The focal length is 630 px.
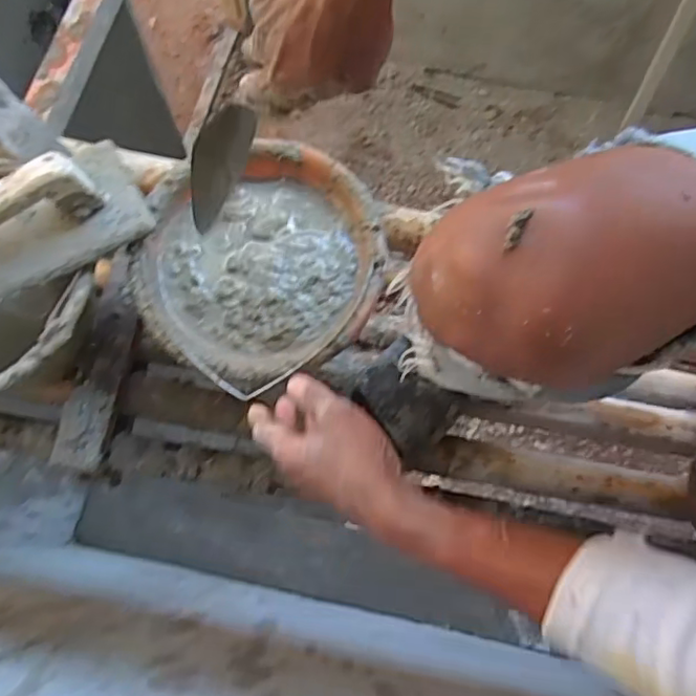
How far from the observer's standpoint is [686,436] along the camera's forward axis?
79.6cm

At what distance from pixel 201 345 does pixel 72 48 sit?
2.096 feet

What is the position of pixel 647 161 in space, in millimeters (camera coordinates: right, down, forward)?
(164, -105, 335)

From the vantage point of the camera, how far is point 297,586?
2427mm

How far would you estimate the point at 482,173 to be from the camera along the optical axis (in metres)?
0.421

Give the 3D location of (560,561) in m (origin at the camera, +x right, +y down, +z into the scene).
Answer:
(0.135, 0.131, 0.413)

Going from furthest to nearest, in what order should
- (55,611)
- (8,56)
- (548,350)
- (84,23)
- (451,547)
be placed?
(8,56)
(55,611)
(84,23)
(451,547)
(548,350)

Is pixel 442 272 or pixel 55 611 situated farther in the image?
pixel 55 611

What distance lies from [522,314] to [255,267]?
1.384ft

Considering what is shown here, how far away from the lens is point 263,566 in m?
2.423

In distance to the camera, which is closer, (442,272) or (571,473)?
(442,272)

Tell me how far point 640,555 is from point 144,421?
579mm

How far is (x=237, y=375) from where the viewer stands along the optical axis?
61.5cm

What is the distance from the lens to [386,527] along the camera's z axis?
43.3 centimetres

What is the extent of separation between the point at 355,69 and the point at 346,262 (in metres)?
0.281

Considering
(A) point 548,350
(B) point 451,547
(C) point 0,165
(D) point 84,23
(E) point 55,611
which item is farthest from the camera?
(E) point 55,611

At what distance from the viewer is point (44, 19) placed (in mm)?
1447

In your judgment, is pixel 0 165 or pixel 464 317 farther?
pixel 0 165

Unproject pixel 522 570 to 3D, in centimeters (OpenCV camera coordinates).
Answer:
(11.0, 13.6, 41.1)

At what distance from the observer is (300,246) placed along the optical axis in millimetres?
675

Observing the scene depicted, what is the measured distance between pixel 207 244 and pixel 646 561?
0.495m

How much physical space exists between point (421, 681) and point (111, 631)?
0.603 metres

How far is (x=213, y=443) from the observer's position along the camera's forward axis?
0.787 metres
